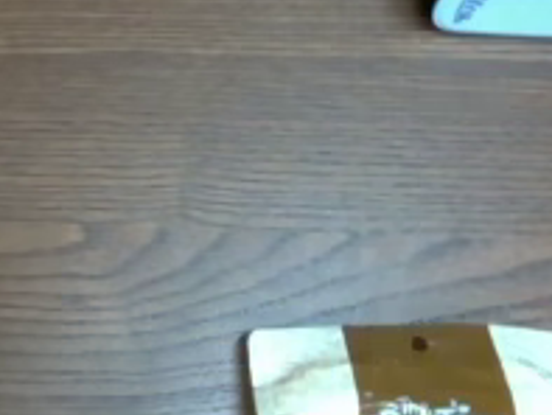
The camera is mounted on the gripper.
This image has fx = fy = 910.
1. In this picture, how far from the camera is the surface at (393, 309)?
45.4 centimetres
2. Let me check the distance from the surface at (250, 307) to the surface at (172, 29).
14.5 centimetres
3. How much distance lies between the surface at (256, 35) and the surface at (217, 332), point to point?
15.2 centimetres
4. how far is it the surface at (472, 262) to the surface at (393, 309)
4.6 centimetres
5. From where this photo was taken, how far away is the surface at (472, 262)?
46.8 centimetres
